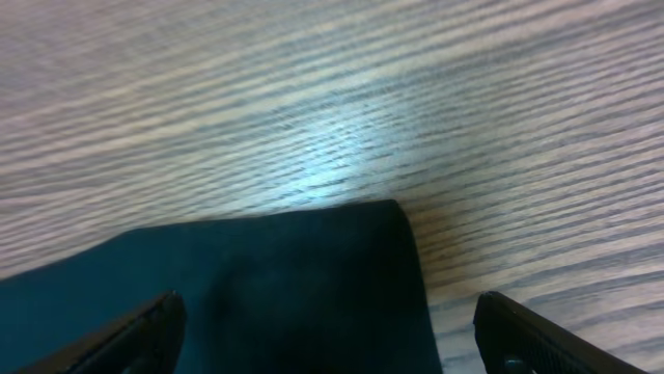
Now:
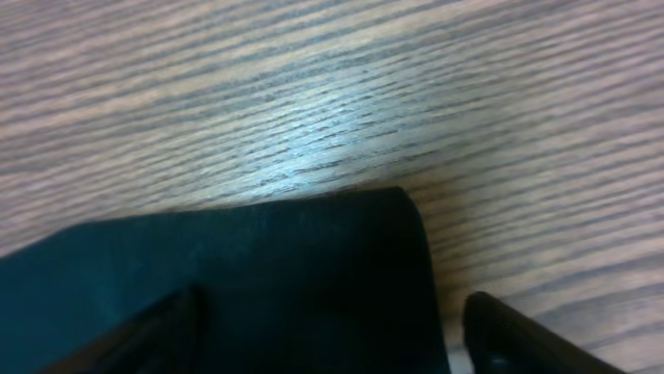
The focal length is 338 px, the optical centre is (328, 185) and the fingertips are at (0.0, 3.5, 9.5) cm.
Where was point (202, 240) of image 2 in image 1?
[233, 243]
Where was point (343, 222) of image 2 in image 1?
[348, 229]
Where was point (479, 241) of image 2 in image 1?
[462, 245]
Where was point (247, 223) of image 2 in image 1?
[269, 230]
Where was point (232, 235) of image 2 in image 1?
[258, 239]
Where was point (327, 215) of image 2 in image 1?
[334, 223]
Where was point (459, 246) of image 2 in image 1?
[444, 249]
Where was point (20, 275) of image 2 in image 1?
[84, 271]
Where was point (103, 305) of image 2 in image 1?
[151, 297]
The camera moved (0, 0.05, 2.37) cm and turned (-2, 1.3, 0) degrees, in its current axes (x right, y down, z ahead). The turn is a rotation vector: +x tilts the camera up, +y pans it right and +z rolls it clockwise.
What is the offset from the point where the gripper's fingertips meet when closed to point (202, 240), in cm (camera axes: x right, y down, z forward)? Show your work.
Same point in image 1: (233, 243)
Lens distortion: small
Without the rotation = (233, 243) rotated by (2, -1.3, 0) degrees = (225, 231)
Parallax in x = 225 - 202 = 23 px
Pixels from centre = 225 - 328 = -103 px
Depth = (focal length · move right - pixels from centre · move ahead) / parallax = (338 · 0 - (-103) · 2.37) / 23 = (0 - (-244.11)) / 23 = 244.11 / 23 = 10.6 cm
Right of the camera = (x - centre x) · depth / focal length = (202 - 328) · 10.6 / 338 = -4.0 cm
Down from the camera = (y - centre y) · depth / focal length = (240 - 185) · 10.6 / 338 = 1.7 cm
Offset = (right, down, depth) - fingertips = (-4.0, 1.7, 10.6) - (0.0, 3.5, 9.5) = (-4.0, -1.8, 1.1) cm
Would the fingertips close on that exact spot? no
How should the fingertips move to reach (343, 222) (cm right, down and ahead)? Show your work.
Same point in image 1: (348, 229)
Lens distortion: small
Without the rotation = (348, 229) rotated by (2, -1.3, 0) degrees = (340, 217)
Parallax in y = 217 - 222 = -5 px, too small to triangulate
Depth by eye ≈ 10.2 cm
Right of the camera = (x - centre x) · depth / focal length = (343 - 328) · 10.2 / 338 = 0.5 cm
Down from the camera = (y - centre y) · depth / focal length = (222 - 185) · 10.2 / 338 = 1.1 cm
Offset = (right, down, depth) - fingertips = (0.5, 1.1, 10.2) - (0.0, 3.5, 9.5) = (0.5, -2.4, 0.7) cm
Would the fingertips close on that exact spot? no
